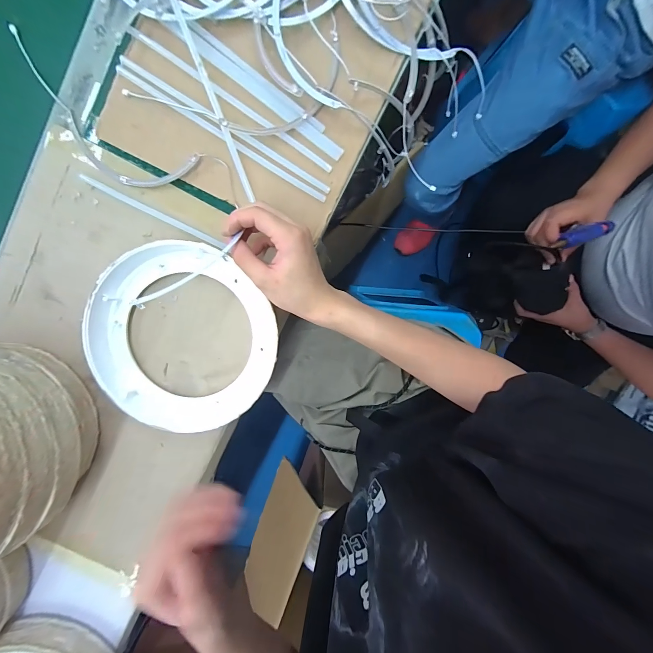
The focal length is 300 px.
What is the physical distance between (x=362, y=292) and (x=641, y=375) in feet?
2.117

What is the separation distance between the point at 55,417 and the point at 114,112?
34.3 centimetres

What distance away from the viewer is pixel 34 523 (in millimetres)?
309

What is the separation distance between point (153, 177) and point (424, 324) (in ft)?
1.402

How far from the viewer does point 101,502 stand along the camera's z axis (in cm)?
39.3

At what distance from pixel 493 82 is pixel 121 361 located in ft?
2.501

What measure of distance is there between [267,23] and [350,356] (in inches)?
15.53

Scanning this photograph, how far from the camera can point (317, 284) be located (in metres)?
0.312

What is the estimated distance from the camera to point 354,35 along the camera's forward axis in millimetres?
328

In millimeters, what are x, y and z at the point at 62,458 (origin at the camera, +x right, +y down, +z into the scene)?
(-282, 141, 319)

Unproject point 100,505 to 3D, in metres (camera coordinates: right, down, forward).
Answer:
(-0.296, 0.235, 0.392)

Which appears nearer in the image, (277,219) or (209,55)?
(277,219)

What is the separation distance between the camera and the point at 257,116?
332mm

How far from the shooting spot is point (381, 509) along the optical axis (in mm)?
309

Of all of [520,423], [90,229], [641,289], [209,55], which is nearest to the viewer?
[520,423]

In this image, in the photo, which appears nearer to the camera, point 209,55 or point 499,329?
point 209,55

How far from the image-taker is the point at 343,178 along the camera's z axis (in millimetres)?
347

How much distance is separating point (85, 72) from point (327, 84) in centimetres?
27.4

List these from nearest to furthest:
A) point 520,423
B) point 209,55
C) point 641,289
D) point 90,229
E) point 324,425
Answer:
point 520,423 < point 209,55 < point 90,229 < point 324,425 < point 641,289

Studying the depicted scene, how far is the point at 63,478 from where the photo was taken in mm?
323

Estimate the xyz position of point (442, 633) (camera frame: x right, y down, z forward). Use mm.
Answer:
(76, 200, 195)

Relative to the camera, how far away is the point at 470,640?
0.175 meters

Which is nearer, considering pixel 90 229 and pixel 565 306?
pixel 90 229
